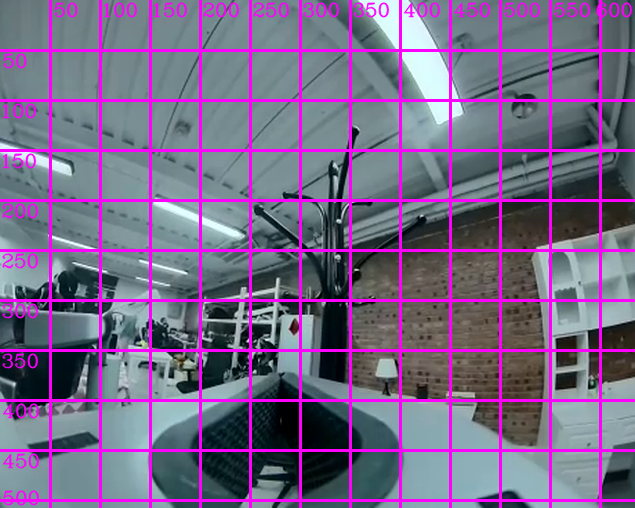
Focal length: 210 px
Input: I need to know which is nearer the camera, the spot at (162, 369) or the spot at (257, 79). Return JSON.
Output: {"result": "spot at (257, 79)"}
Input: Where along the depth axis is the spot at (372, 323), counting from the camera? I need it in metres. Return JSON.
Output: {"result_m": 2.37}
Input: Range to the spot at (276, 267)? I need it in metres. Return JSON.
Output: {"result_m": 3.95}
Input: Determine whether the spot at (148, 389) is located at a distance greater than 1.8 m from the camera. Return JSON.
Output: {"result": true}
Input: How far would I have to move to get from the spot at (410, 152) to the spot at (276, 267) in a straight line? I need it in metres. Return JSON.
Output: {"result_m": 2.94}
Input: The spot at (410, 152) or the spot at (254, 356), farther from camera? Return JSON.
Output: {"result": "spot at (254, 356)"}
